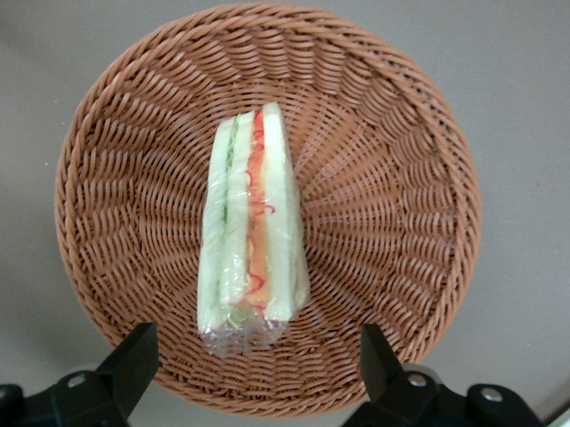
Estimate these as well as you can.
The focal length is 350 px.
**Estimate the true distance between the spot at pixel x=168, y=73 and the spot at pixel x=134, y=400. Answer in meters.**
About 0.198 m.

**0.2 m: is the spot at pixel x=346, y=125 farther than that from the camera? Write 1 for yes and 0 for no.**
1

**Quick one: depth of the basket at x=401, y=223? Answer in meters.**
About 0.274 m.

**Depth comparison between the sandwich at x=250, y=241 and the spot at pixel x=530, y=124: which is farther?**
The spot at pixel x=530, y=124.

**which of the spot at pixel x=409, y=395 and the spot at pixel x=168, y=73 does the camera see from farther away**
The spot at pixel x=168, y=73.

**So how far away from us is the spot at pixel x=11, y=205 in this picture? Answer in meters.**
About 0.305 m.

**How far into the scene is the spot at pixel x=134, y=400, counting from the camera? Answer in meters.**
About 0.126 m.

